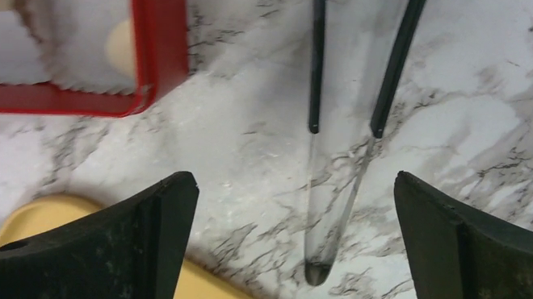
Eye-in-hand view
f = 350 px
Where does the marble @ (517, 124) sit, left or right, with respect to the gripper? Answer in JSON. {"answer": "right"}
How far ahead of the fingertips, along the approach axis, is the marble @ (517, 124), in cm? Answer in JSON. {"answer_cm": 6.3}
